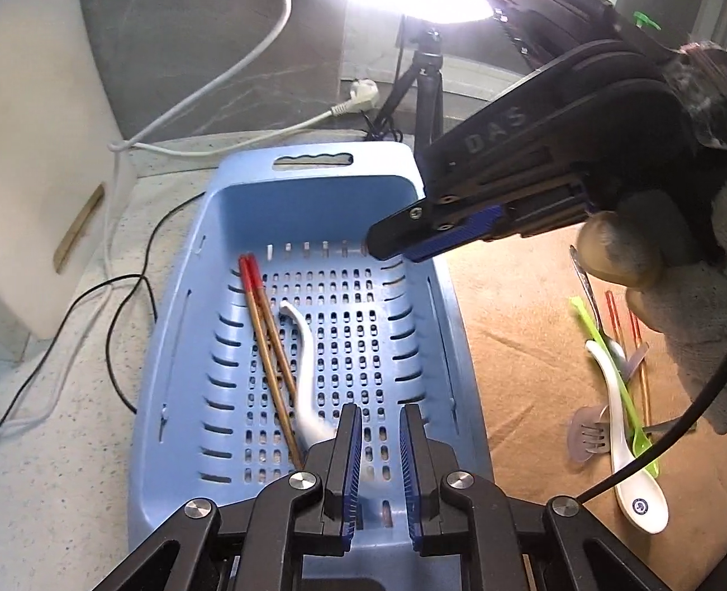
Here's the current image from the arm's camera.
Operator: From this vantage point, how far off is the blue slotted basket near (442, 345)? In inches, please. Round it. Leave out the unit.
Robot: 8
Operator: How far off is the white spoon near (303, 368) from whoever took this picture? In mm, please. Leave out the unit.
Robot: 241
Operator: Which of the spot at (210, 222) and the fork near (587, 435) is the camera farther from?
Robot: spot at (210, 222)
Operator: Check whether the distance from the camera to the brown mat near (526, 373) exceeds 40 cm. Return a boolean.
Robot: false
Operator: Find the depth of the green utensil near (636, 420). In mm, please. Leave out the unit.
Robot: 194
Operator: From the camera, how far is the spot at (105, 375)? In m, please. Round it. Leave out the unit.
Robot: 0.23
